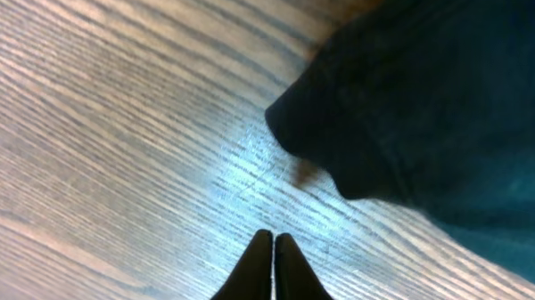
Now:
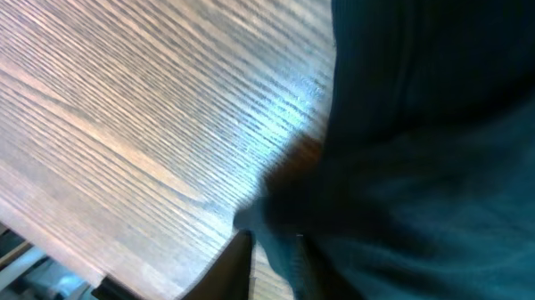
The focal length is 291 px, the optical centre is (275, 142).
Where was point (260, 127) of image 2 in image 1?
[180, 220]
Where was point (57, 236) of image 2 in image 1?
out of view
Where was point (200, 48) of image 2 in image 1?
[120, 161]
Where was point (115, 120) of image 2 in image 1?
[50, 221]
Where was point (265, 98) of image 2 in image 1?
[180, 197]
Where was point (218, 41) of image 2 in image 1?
[134, 156]
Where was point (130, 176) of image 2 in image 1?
[69, 270]
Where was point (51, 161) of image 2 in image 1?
out of view
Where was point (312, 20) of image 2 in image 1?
[204, 141]
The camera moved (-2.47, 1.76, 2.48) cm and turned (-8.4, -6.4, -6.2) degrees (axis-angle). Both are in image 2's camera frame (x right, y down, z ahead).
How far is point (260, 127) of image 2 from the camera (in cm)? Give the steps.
Same point in image 1: (180, 220)
Lens distortion: small
Corrected for the turn = (180, 220) rotated by (8.4, 6.4, 6.2) degrees = (212, 166)
Disparity in x = 212 - 260 = -48 px
Pixels from centre = 212 - 275 = -63 px
Depth = (focal length × move right - pixels from centre × move ahead) / disparity = (291 × (-2.47) - (-63) × 2.48) / (-48) = (-718.77 - (-156.24)) / (-48) = -562.53 / (-48) = 11.7 cm
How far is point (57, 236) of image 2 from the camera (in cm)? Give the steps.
Same point in image 1: out of view, so can't triangulate
Estimated depth ≈ 27.8 cm
